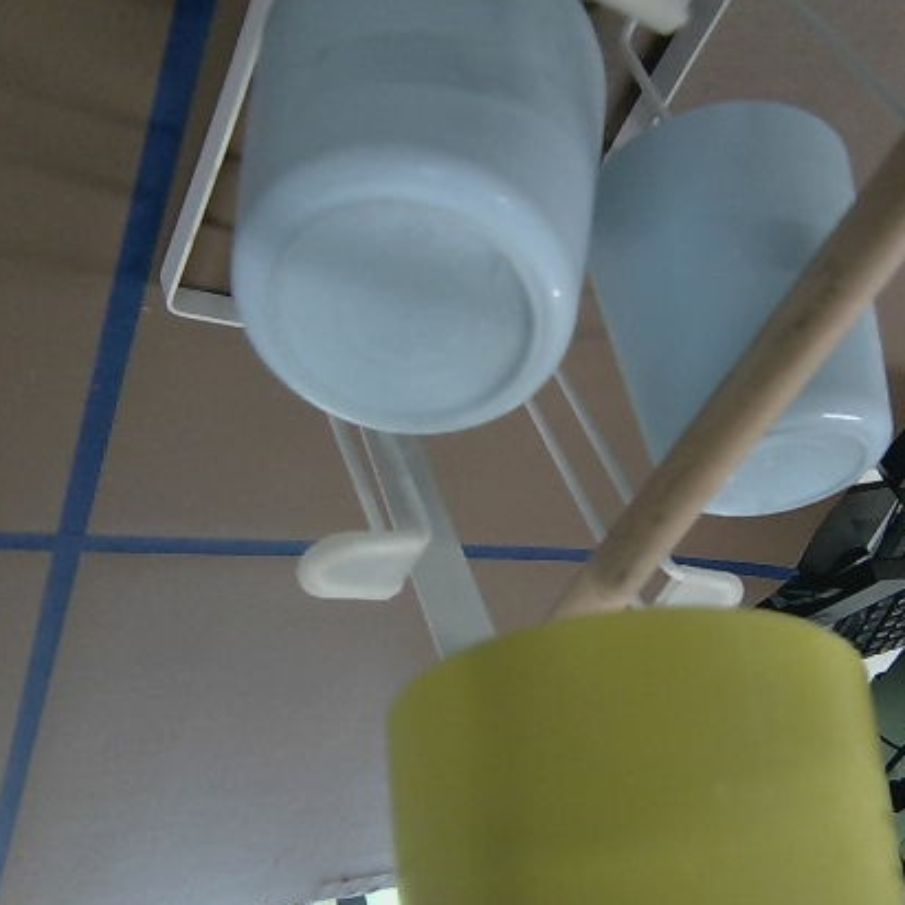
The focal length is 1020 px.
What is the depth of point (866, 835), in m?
0.115
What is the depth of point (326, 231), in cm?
15.5
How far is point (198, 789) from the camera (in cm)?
57.2
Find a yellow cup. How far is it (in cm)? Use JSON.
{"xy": [644, 831], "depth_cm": 10.5}
